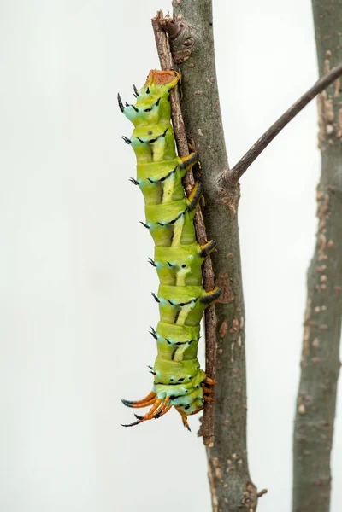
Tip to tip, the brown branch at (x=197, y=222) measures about 154 mm.
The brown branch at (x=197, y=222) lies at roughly 355 mm from the camera.
